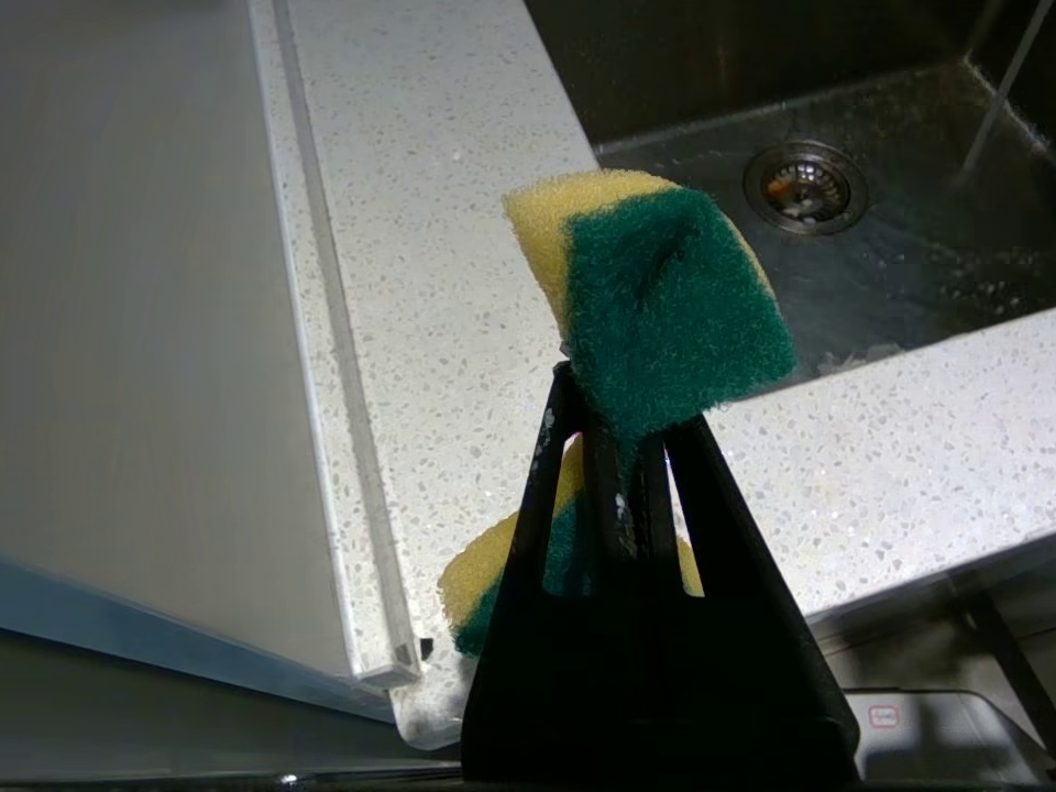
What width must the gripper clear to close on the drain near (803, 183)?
~11.5 cm
